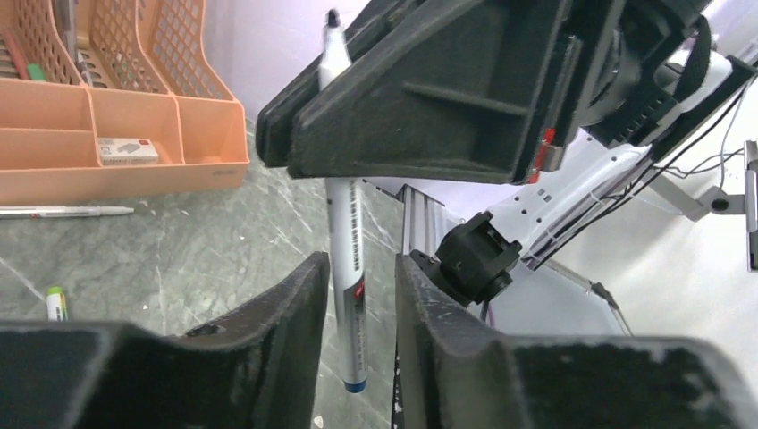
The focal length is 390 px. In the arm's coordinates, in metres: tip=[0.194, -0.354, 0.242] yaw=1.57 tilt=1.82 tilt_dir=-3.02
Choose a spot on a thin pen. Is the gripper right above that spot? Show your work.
Thin pen: pixel (63, 212)
Going straight down, the gripper lands at: (362, 262)
Offset right in the image: about -0.206 m
Offset up in the image: about 0.174 m
Image right, in the arm's axes = (cos(yaw), sin(yaw)) = (cos(1.57), sin(1.57)) = (0.001, 1.000)
Image up, in the arm's axes = (-sin(yaw), cos(yaw)) = (-1.000, 0.001)
Move = offset right * image right + offset up * image up = -0.206 * (0.001, 1.000) + 0.174 * (-1.000, 0.001) = (-0.174, -0.206) m
Goal = tip + move = (0.194, -0.354) + (-0.174, -0.206) = (0.020, -0.560) m
Length of the move = sqrt((-0.174)^2 + (-0.206)^2) = 0.270 m
Lined up (within 0.02 m)? 0.270 >= 0.02, so no
